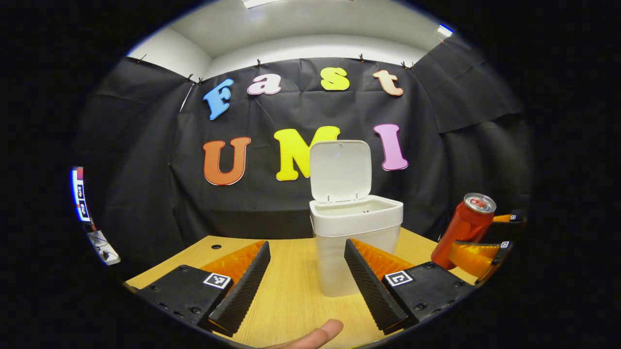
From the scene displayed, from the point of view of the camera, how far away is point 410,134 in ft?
2.406

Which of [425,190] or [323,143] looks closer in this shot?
[323,143]

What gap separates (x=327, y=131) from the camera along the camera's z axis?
0.761 metres

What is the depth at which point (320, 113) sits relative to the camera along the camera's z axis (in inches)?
30.48

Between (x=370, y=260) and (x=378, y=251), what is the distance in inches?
0.58

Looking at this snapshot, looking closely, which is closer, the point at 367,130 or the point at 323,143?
the point at 323,143

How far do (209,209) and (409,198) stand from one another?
1079 millimetres

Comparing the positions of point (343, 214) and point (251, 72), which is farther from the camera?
point (251, 72)

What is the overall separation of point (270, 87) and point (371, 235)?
97.7 cm

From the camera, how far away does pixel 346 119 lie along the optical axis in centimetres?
77.5

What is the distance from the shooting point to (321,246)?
0.849ft

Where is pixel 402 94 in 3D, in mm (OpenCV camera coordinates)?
(617, -635, 748)

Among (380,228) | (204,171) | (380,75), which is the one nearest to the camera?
(380,228)

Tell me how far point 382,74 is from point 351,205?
41.55 inches

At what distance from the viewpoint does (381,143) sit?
2.482 ft

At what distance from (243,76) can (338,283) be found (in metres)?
1.272

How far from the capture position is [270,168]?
741mm

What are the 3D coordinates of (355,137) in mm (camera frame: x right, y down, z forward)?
(242, -246, 766)

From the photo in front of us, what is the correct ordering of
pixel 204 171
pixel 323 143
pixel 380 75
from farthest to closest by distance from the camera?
pixel 380 75 > pixel 204 171 > pixel 323 143

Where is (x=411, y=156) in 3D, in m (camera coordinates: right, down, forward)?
(0.578, -0.143, 0.738)

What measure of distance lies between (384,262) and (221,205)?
0.774 m

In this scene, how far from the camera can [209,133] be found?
70.9cm

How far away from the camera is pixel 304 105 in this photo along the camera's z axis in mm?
773
